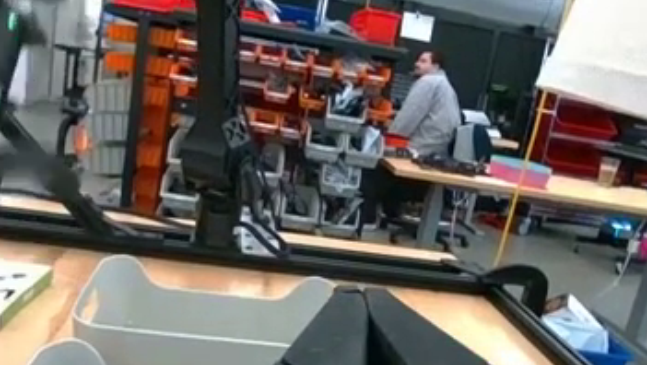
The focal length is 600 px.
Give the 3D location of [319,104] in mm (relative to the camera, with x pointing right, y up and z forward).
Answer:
(-17, 313, 2419)

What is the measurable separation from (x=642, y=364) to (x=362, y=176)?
156.8 centimetres

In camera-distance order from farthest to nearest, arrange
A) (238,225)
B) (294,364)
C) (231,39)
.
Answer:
(238,225), (231,39), (294,364)

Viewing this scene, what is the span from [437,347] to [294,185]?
8.046ft

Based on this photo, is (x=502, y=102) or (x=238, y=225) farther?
(x=502, y=102)

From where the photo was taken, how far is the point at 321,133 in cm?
244.1

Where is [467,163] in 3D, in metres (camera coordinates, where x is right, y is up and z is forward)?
(0.641, 0.084, 2.704)

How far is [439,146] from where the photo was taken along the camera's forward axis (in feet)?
8.96

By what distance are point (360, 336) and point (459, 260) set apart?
2.689 feet

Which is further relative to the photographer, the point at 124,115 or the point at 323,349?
the point at 124,115

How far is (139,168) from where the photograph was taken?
2.69 m

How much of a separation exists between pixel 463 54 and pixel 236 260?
438.3cm

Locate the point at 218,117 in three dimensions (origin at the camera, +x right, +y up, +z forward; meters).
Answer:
(-0.121, 0.075, 0.685)

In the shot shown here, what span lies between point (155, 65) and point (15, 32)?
2365 millimetres

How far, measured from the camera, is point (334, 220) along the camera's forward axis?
254.3 centimetres

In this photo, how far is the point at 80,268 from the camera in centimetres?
64.2

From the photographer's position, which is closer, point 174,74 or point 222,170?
point 222,170

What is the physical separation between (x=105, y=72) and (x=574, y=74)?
2.89 metres

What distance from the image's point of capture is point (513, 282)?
81.2 cm

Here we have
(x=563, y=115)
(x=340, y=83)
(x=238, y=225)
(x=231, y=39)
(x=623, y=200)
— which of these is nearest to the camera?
(x=231, y=39)

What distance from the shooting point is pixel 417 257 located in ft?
2.92

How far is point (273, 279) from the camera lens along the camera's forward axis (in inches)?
28.52

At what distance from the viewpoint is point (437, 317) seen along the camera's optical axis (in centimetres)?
69.5
